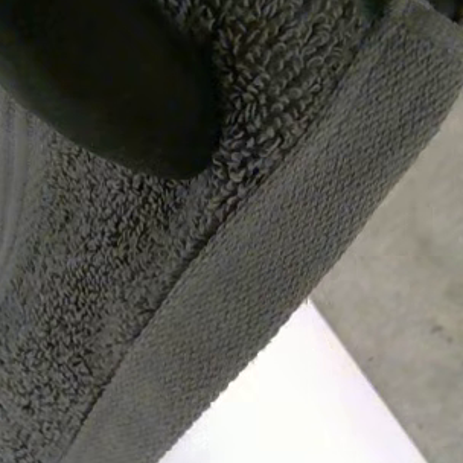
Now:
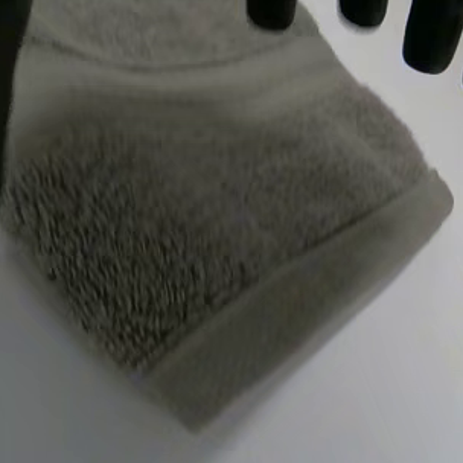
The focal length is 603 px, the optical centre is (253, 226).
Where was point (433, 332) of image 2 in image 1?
out of view
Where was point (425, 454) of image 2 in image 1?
out of view
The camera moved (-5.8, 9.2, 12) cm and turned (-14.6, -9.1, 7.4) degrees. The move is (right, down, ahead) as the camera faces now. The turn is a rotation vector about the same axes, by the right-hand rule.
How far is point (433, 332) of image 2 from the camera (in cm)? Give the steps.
Same point in image 1: out of view, so can't triangulate
Estimated depth ≈ 22.7 cm
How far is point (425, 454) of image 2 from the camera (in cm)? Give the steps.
Same point in image 1: out of view, so can't triangulate
Estimated depth ≈ 19.1 cm
